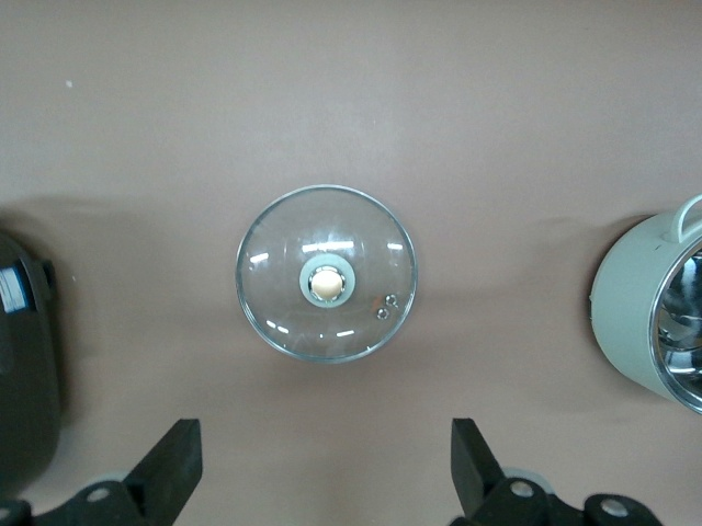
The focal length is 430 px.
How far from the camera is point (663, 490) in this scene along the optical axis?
0.634m

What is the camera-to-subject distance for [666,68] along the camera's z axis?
552mm

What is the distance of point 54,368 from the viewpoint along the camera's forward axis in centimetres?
53.2

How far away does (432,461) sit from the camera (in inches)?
24.15

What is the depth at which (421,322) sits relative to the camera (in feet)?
1.920

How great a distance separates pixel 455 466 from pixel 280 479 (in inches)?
20.90

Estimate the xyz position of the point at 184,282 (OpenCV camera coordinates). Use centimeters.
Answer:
(-22.6, 1.9, 56.5)

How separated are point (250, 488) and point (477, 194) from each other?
522 millimetres

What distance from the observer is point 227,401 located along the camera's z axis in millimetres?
589

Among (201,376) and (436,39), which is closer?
(436,39)

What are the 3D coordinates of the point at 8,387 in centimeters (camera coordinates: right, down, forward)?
(-38.0, 13.1, 46.3)

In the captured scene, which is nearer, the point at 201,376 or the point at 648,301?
the point at 648,301

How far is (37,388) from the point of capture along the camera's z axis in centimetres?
50.7

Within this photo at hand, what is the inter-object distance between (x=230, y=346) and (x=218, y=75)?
35.4 centimetres

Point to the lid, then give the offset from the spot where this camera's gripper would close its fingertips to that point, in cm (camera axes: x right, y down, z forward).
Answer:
[327,273], offset (-2.3, -5.5, 36.1)

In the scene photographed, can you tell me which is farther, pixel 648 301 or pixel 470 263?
pixel 470 263

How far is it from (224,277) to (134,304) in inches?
4.98

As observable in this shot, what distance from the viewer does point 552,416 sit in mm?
611
